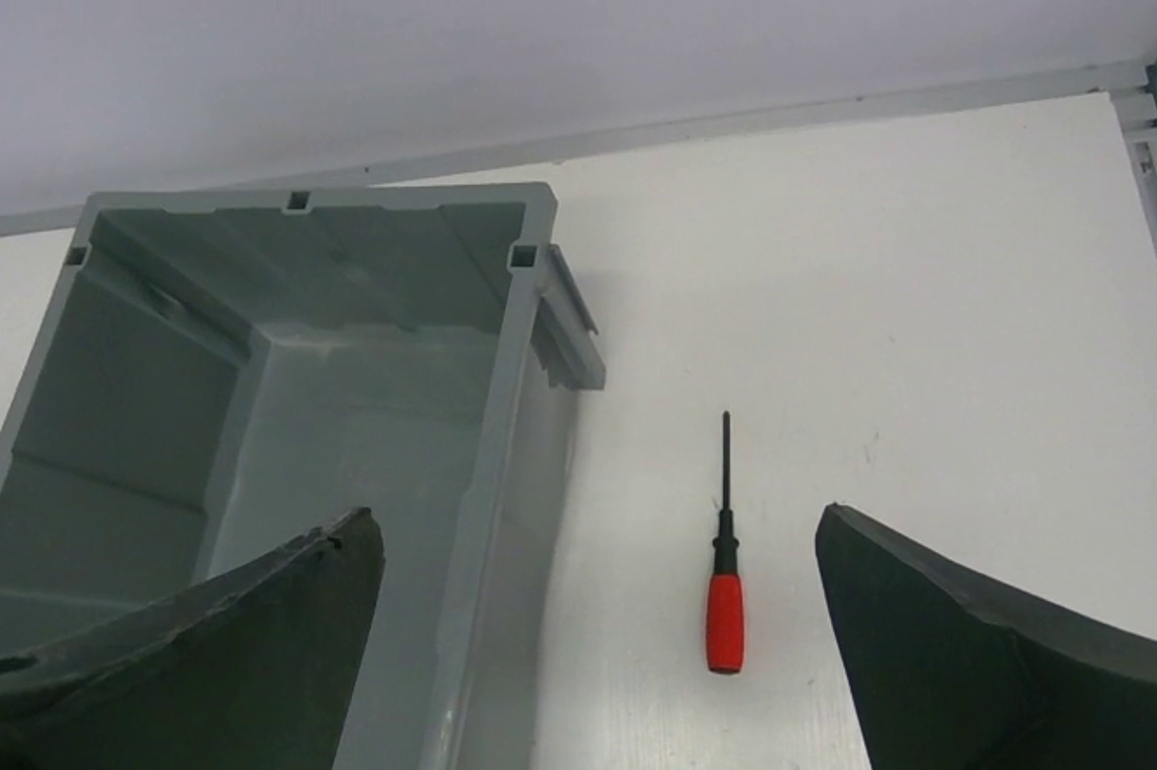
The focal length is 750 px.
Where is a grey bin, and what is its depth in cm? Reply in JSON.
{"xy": [316, 352], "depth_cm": 57.7}
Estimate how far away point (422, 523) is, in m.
0.515
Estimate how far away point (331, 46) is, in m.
0.517
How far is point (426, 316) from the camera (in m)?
0.528
